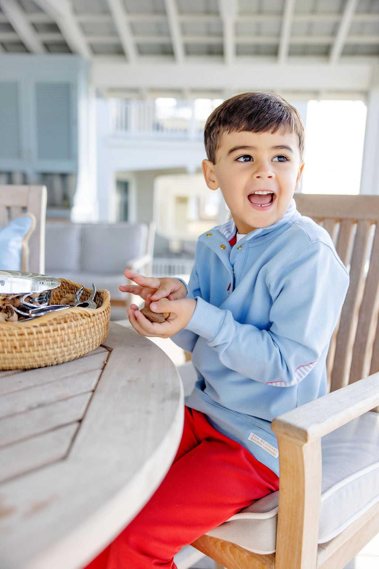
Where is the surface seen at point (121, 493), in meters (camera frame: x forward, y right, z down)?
(0.35, -0.06, 0.18)

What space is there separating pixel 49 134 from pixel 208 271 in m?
4.72

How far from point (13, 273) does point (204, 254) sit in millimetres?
474

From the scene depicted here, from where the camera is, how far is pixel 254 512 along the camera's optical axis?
0.68 meters

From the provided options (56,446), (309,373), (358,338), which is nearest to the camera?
(56,446)

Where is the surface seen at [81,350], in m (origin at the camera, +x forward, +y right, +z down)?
(0.63, -0.16, 0.10)

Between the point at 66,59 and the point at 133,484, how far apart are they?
5.53m

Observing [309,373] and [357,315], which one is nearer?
[309,373]

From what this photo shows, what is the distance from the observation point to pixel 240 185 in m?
0.84

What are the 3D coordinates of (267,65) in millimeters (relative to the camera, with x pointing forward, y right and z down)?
(4828, 919, -2572)

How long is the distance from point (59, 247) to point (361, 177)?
133 inches

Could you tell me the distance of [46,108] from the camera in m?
4.98

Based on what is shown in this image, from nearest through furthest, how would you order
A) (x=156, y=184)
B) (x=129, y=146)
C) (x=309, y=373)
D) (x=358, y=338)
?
(x=309, y=373) → (x=358, y=338) → (x=129, y=146) → (x=156, y=184)

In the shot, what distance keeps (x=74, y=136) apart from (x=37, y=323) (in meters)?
4.93

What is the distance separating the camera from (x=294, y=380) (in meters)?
0.75

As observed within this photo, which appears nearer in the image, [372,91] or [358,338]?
[358,338]

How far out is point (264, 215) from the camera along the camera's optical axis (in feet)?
2.76

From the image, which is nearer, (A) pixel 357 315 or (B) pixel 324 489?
(B) pixel 324 489

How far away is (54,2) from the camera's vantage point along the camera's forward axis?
14.0 feet

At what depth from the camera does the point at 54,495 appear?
343 millimetres

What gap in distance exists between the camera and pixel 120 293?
3127 millimetres

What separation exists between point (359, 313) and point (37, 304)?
827 millimetres

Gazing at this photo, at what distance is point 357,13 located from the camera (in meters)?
4.23
